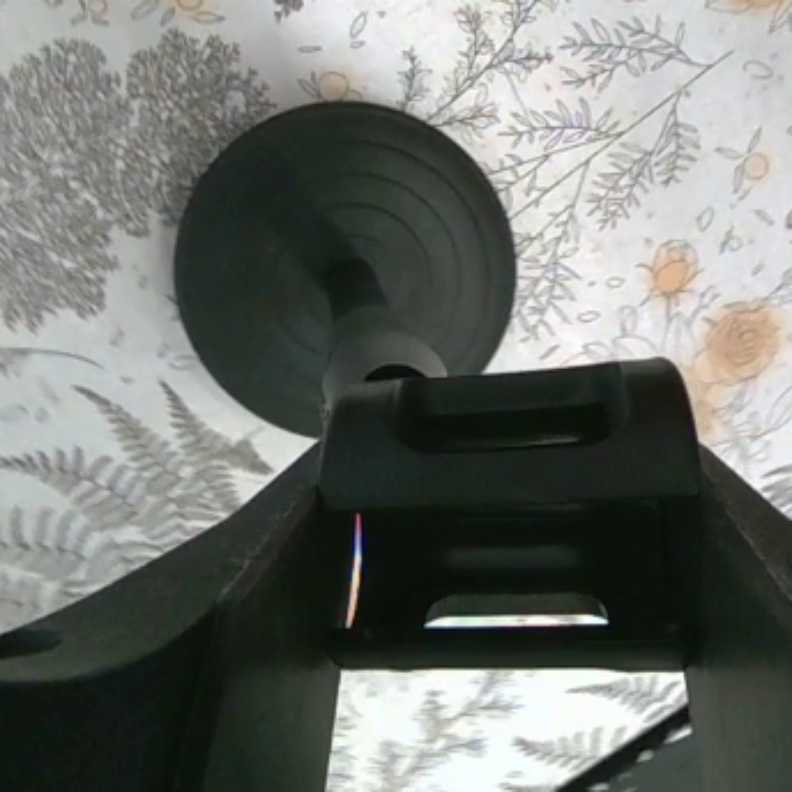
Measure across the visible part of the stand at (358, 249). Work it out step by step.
Actual span ≈ 11.0 cm
Opposite edges: (183, 321), (495, 195)
Span in pixels = sqrt((495 - 183)^2 + (321 - 195)^2) = 336 px
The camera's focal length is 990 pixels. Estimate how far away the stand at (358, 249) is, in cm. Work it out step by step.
Depth = focal length * actual span / span in pixels = 990 * 11.0 / 336 = 32.4 cm
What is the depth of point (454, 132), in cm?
33.8
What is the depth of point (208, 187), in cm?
31.5
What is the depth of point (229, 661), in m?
0.077
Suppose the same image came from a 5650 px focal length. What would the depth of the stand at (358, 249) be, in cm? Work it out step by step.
Depth = focal length * actual span / span in pixels = 5650 * 11.0 / 336 = 185.0 cm
